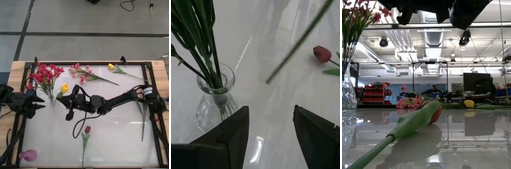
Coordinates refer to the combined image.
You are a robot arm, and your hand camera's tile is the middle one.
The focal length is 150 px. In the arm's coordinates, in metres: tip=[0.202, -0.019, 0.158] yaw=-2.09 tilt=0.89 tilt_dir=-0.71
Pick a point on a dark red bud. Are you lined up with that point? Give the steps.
Dark red bud: at (322, 53)
Going straight down, the gripper lands at: (242, 147)
Offset right in the image ≈ 0.185 m
Offset up in the image ≈ 0.216 m
Image right, in the arm's axes = (cos(yaw), sin(yaw)) = (cos(-2.09), sin(-2.09)) = (-0.496, -0.868)
Image up, in the arm's axes = (-sin(yaw), cos(yaw)) = (0.868, -0.496)
Move = offset right * image right + offset up * image up = 0.185 * (-0.496, -0.868) + 0.216 * (0.868, -0.496) = (0.096, -0.268) m
New position = tip + move = (0.202, -0.019) + (0.096, -0.268) = (0.298, -0.287) m
Length of the move = sqrt(0.096^2 + (-0.268)^2) = 0.285 m
Lined up (within 0.02 m)? 0.285 >= 0.02, so no
